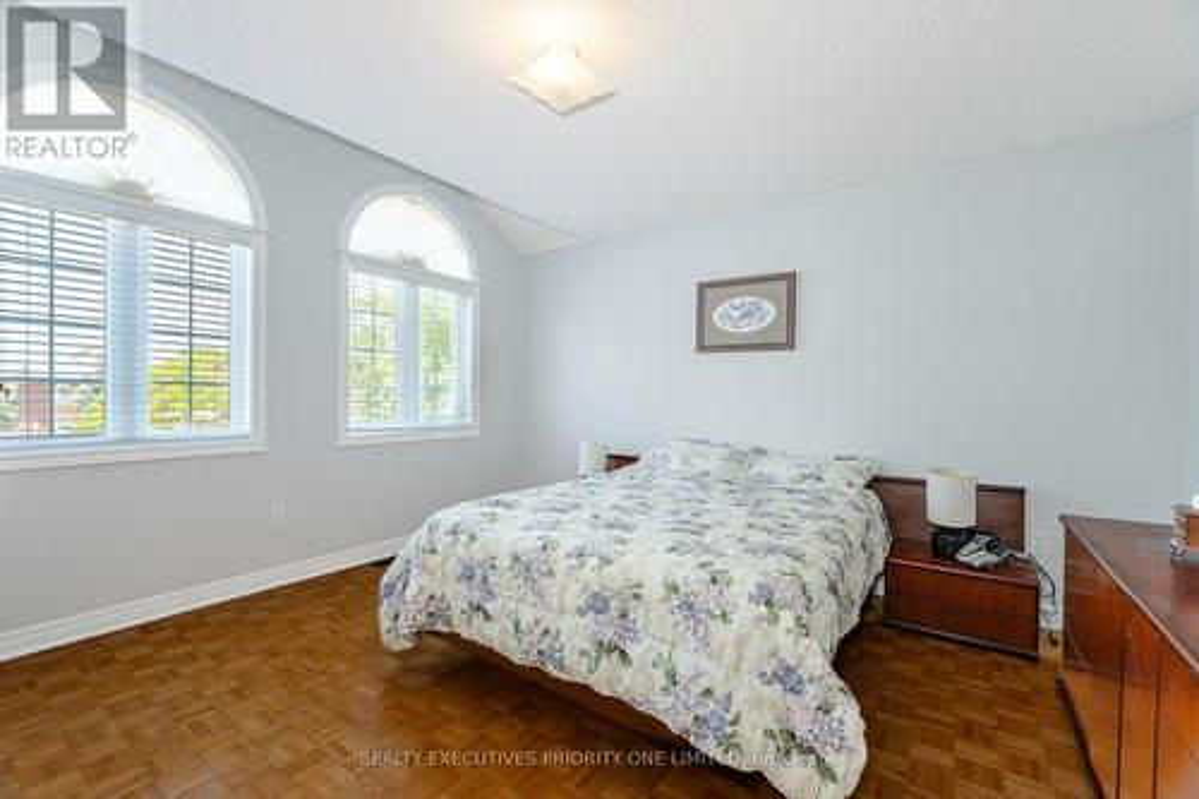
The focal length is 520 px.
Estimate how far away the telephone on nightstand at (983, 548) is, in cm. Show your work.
Endpoints: (955, 554), (1013, 554)
Physical size ≈ 28.5 cm
Apparent size = 1013 - 955 = 58 px
Depth = focal length * physical size / apparent size = 520 * 28.5 / 58 = 255.5 cm
